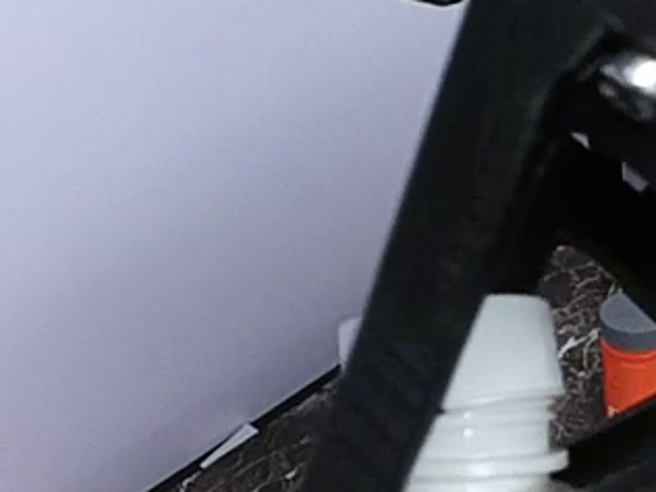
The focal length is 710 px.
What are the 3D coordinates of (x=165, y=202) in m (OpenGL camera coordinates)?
(-0.129, 0.033, -0.552)

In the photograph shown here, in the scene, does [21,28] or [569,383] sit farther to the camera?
[569,383]

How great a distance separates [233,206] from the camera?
58.6cm

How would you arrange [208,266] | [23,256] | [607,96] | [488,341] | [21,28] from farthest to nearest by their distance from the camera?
[208,266] > [23,256] > [21,28] > [488,341] > [607,96]

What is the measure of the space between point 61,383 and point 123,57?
254 millimetres

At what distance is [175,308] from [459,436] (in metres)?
0.524

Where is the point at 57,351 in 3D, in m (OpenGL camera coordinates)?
(-0.213, -0.082, -0.529)

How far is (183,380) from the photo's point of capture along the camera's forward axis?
0.599m

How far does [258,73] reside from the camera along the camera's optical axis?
56.7 centimetres

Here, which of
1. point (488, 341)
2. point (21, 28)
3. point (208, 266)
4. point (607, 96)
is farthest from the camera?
point (208, 266)

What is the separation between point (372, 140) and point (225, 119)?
151 millimetres

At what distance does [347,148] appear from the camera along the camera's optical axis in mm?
636

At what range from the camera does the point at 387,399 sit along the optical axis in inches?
2.63

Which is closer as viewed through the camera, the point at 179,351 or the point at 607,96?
the point at 607,96

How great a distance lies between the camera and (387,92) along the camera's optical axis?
0.645 m

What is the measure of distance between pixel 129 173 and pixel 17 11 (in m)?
0.149

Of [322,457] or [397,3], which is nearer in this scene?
[322,457]

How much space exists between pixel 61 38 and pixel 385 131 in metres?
0.308

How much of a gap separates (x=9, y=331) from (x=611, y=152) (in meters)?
0.522

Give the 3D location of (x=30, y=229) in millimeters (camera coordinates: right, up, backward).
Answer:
(-220, 10, -495)

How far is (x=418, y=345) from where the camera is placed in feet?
0.214

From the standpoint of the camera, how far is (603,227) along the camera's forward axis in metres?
0.112

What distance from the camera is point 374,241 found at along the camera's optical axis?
68.0 cm
